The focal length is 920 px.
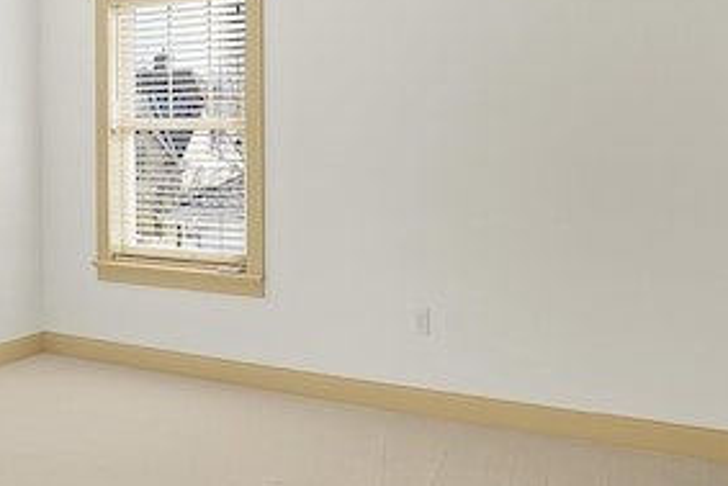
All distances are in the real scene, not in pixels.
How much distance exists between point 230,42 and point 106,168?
108 centimetres

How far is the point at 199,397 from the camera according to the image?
15.5ft

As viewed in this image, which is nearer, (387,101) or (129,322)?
(387,101)

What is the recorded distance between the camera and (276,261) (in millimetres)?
4814

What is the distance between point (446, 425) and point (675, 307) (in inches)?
44.6

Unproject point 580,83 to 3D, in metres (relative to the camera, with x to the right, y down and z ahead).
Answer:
(0.93, -0.71, 4.10)

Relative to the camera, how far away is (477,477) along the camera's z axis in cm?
378

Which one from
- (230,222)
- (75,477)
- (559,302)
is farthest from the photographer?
(230,222)

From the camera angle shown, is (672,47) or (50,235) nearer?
(672,47)

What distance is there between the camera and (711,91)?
3.92 m

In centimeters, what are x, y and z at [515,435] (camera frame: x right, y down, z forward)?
(65, 84, 431)

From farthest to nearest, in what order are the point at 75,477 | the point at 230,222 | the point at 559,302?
the point at 230,222, the point at 559,302, the point at 75,477

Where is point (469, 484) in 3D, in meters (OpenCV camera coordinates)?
(0.38, 0.91, 3.70)

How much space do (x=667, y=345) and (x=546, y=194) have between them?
79cm

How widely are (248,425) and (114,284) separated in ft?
4.82

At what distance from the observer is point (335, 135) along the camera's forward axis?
181 inches

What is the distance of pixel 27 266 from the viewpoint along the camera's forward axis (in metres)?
5.40

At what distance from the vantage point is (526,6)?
4138 millimetres

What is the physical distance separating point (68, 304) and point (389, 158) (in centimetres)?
229

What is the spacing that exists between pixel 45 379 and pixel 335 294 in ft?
5.56

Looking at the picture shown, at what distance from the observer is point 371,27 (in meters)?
4.44

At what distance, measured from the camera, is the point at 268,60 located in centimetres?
468

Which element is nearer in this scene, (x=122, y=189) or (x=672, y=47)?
(x=672, y=47)
